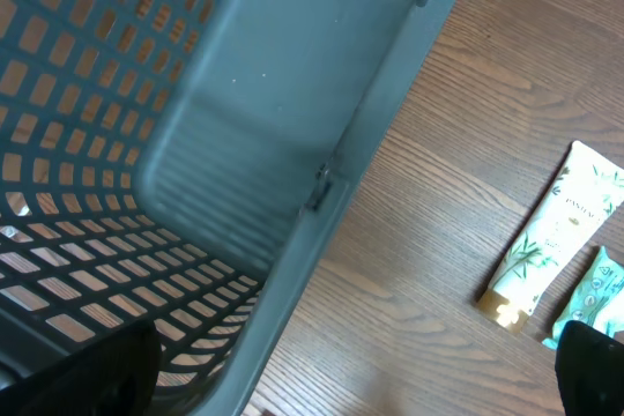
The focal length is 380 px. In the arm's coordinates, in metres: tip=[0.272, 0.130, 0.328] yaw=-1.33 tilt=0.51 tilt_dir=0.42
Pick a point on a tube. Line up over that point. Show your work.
Tube: at (594, 185)
Spot straight below the gripper: (380, 253)
Offset right in the picture ~ 0.225 m
Offset up in the picture ~ 0.077 m
Picture right, in the arm's axes = (cos(yaw), sin(yaw)) = (cos(-1.33), sin(-1.33)) = (0.238, -0.971)
Picture up, in the arm's axes = (-sin(yaw), cos(yaw)) = (0.971, 0.238)
Move = offset right * picture right + offset up * picture up = 0.225 * (0.238, -0.971) + 0.077 * (0.971, 0.238) = (0.128, -0.200) m
New position = tip + move = (0.272, 0.130) + (0.128, -0.200) = (0.400, -0.070) m
Distance to move = sqrt(0.128**2 + (-0.200)**2) = 0.237 m
Lined up already (within 0.02 m)? 0.237 >= 0.02, so no
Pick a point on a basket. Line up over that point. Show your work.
Basket: at (187, 114)
Spot straight below the gripper: (380, 253)
Offset right in the picture ~ -0.241 m
Offset up in the picture ~ 0.165 m
Picture right, in the arm's axes = (cos(yaw), sin(yaw)) = (cos(-1.33), sin(-1.33)) = (0.238, -0.971)
Picture up, in the arm's axes = (-sin(yaw), cos(yaw)) = (0.971, 0.238)
Move = offset right * picture right + offset up * picture up = -0.241 * (0.238, -0.971) + 0.165 * (0.971, 0.238) = (0.103, 0.273) m
New position = tip + move = (0.272, 0.130) + (0.103, 0.273) = (0.375, 0.403) m
Distance to move = sqrt(0.103**2 + 0.273**2) = 0.292 m
Lined up already (within 0.02 m)? 0.292 >= 0.02, so no
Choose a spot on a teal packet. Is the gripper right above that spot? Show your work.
Teal packet: at (617, 302)
Spot straight below the gripper: (380, 253)
Offset right in the picture ~ 0.235 m
Offset up in the picture ~ -0.041 m
Picture right, in the arm's axes = (cos(yaw), sin(yaw)) = (cos(-1.33), sin(-1.33)) = (0.238, -0.971)
Picture up, in the arm's axes = (-sin(yaw), cos(yaw)) = (0.971, 0.238)
Move = offset right * picture right + offset up * picture up = 0.235 * (0.238, -0.971) + (-0.041) * (0.971, 0.238) = (0.016, -0.238) m
New position = tip + move = (0.272, 0.130) + (0.016, -0.238) = (0.288, -0.108) m
Distance to move = sqrt(0.016**2 + (-0.238)**2) = 0.239 m
Lined up (within 0.02 m)? 0.239 >= 0.02, so no
